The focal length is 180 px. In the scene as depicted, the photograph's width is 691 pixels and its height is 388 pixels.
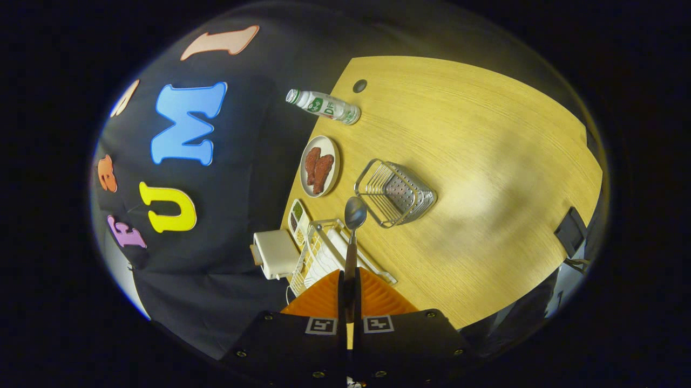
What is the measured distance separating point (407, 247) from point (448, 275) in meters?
0.110

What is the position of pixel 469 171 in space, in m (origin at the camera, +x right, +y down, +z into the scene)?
(0.193, -0.055, 0.233)

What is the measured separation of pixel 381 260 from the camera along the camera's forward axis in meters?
0.381

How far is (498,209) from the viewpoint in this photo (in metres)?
0.198

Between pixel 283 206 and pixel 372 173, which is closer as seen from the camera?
pixel 372 173

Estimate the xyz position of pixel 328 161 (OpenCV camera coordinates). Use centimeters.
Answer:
(-6.1, -13.0, 50.0)

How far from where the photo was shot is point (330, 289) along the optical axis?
0.105 meters

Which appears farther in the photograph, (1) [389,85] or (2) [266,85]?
(2) [266,85]

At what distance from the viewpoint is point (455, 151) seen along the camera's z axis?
0.817 ft

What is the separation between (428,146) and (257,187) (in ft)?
2.229

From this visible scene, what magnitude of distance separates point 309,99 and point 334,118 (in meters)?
0.094

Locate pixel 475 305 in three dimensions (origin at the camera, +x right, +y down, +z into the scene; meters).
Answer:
(0.237, 0.225, 0.206)

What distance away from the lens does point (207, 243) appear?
26.05 inches

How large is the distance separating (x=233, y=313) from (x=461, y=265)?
1.174 metres

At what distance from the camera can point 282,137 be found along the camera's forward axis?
616mm

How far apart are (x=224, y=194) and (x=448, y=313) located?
87.3cm

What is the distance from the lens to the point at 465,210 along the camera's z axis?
0.243 metres

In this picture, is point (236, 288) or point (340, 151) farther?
point (236, 288)

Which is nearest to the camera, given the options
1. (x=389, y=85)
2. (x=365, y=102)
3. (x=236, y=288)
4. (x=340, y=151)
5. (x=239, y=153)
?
(x=389, y=85)

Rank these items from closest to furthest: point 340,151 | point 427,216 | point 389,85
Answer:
point 427,216, point 389,85, point 340,151

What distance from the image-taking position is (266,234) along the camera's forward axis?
2.147 ft

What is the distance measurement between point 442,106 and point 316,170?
41.7 cm

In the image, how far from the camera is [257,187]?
69.3cm
